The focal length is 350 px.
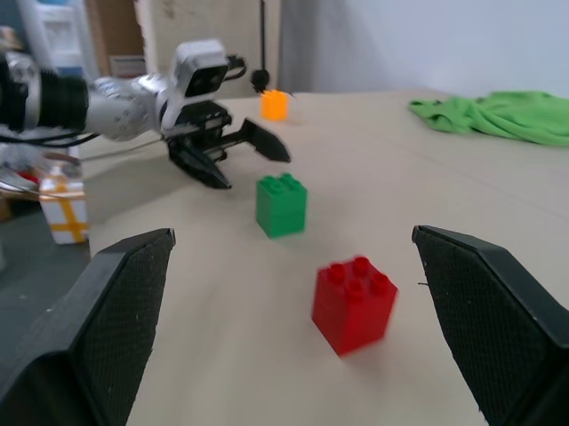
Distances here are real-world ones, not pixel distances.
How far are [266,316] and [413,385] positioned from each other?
3.36 inches

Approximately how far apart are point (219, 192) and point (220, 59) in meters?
0.120

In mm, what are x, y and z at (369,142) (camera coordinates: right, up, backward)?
(130, 100, -501)

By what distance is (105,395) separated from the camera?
0.061 m

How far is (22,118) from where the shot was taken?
0.292 metres

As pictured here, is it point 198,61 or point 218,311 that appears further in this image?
point 198,61

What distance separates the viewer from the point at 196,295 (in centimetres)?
21.9

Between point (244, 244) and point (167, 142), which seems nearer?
point (244, 244)

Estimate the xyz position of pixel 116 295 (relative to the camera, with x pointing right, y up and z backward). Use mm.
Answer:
(-30, -16, -66)

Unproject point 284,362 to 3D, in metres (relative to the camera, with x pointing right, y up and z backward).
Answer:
(0.004, -0.078, -0.179)

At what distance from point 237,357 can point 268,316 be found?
0.033 m

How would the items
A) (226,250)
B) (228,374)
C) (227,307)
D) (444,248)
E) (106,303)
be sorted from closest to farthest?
(106,303) < (444,248) < (228,374) < (227,307) < (226,250)

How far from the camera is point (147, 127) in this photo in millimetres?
366

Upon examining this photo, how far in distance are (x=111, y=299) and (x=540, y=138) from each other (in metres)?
0.649

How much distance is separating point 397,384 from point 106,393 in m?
0.150

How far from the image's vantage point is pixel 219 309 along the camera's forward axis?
21.0cm

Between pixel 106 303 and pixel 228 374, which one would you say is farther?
pixel 228 374

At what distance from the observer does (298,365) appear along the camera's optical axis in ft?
0.586

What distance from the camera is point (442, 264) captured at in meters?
0.088

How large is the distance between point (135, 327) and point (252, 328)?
13.2cm

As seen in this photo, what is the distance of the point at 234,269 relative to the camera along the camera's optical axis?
0.806 ft

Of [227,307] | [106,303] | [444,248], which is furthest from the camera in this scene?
[227,307]

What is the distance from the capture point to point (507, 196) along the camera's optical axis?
0.358 m
